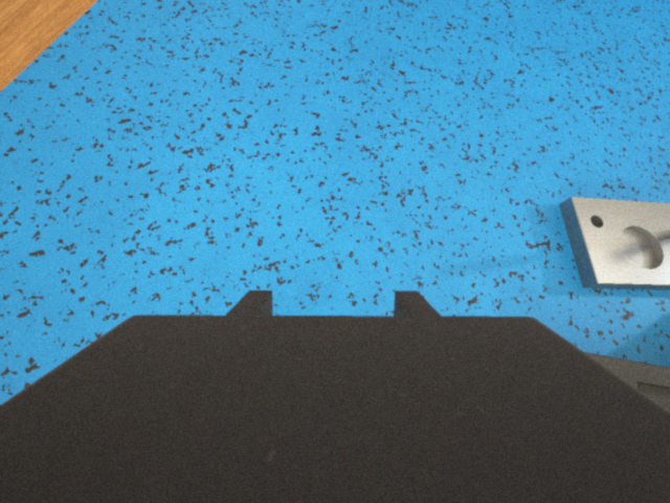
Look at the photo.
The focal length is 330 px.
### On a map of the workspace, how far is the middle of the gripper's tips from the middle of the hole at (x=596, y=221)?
Around 0.19 m.

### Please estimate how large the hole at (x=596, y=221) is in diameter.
Around 0.01 m.

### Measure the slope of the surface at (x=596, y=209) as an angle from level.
Around 0 degrees.

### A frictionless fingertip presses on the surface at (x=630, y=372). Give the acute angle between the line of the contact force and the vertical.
Around 0 degrees.

